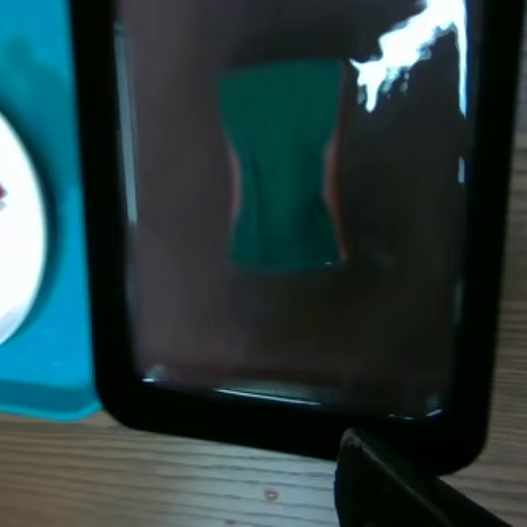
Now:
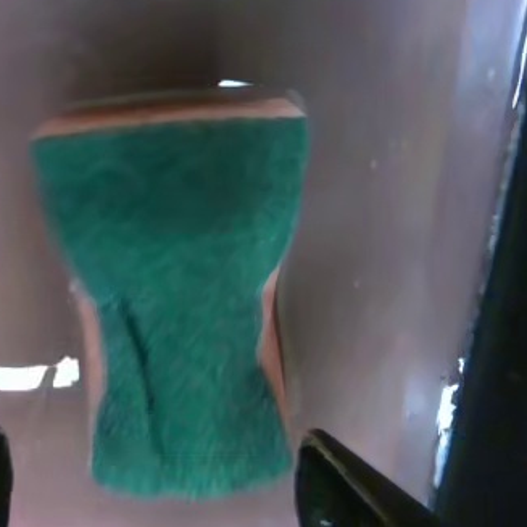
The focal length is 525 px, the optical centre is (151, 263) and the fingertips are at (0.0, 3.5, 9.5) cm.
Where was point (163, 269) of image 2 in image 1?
[271, 137]
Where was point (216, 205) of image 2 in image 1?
[296, 103]
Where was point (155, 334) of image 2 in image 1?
[265, 170]
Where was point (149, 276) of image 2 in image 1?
[264, 141]
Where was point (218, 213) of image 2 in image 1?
[296, 107]
